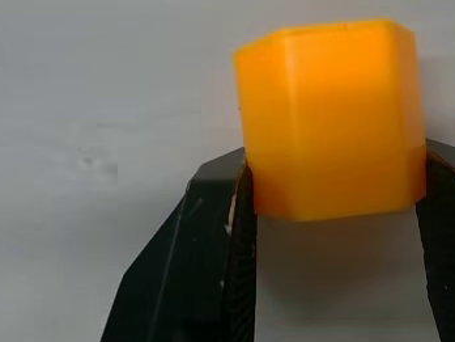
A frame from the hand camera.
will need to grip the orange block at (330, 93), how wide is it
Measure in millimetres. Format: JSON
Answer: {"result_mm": 30}
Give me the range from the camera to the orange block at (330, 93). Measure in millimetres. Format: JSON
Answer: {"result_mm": 78}
